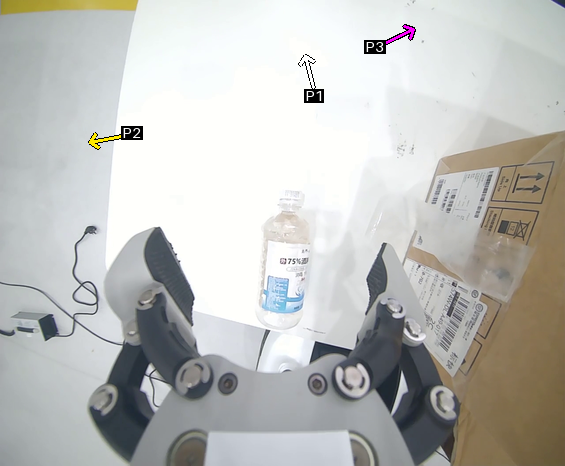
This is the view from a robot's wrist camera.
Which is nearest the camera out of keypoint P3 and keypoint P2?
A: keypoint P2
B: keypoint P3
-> B
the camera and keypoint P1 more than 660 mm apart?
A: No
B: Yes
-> A
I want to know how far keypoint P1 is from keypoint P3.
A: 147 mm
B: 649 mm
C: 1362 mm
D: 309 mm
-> A
